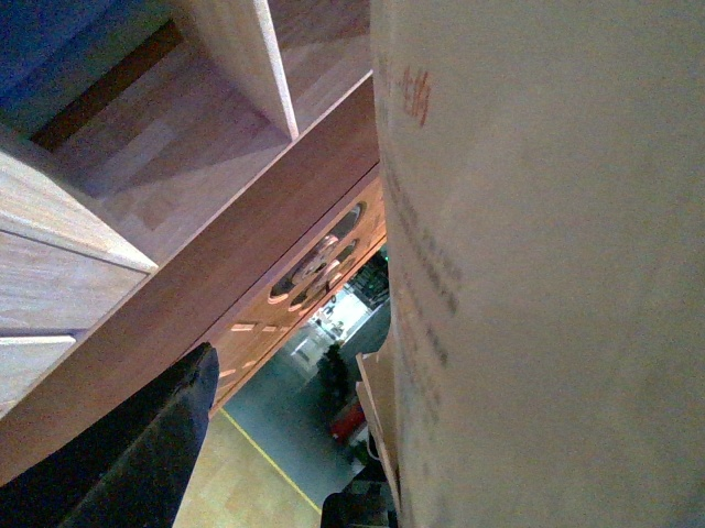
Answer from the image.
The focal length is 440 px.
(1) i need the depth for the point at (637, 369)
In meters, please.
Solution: About 0.085 meters
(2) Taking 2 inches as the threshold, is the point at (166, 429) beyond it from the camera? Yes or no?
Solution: Yes
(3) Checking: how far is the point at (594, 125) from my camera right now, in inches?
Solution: About 3.4 inches
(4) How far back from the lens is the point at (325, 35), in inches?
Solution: About 34.1 inches
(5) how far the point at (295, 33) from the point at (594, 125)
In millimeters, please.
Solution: About 911 millimeters
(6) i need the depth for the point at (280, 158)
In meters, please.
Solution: About 0.865 meters
